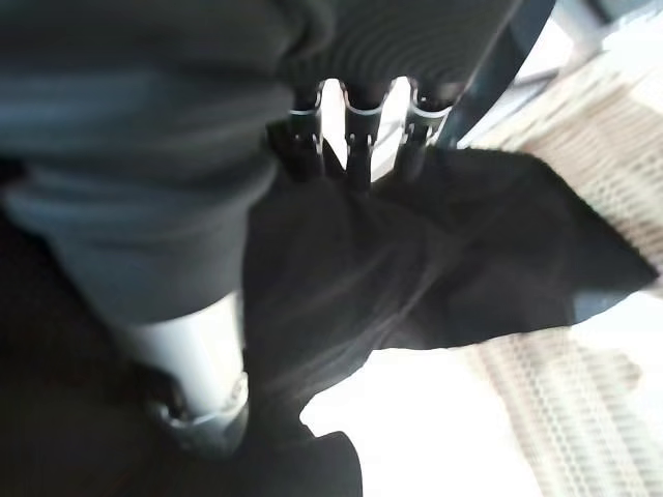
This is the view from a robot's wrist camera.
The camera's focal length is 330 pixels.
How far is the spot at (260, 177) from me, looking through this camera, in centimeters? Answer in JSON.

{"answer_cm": 6.0}

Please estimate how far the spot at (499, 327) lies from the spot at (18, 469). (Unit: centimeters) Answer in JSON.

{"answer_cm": 19.3}

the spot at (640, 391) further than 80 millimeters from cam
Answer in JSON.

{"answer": true}

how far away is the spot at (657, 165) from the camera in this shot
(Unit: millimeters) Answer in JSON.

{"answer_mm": 178}

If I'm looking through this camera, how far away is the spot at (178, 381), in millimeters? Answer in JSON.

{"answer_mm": 71}

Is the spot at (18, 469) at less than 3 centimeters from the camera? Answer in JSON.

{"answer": false}

